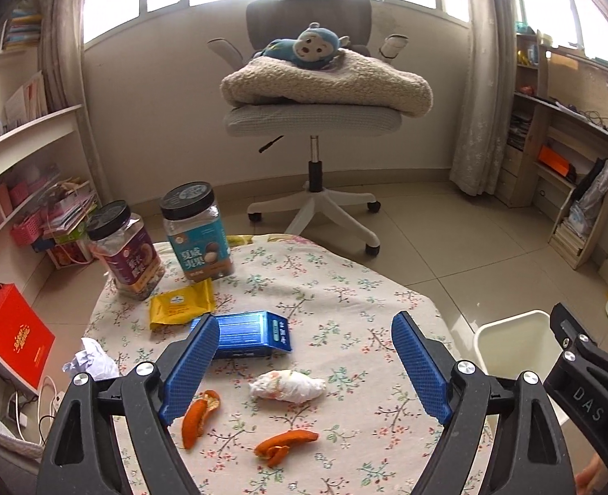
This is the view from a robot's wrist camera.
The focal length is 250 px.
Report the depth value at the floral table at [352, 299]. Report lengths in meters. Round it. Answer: roughly 0.38 metres
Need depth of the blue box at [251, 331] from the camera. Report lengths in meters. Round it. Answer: roughly 0.30 metres
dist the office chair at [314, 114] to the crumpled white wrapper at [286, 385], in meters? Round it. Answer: roughly 0.55 metres
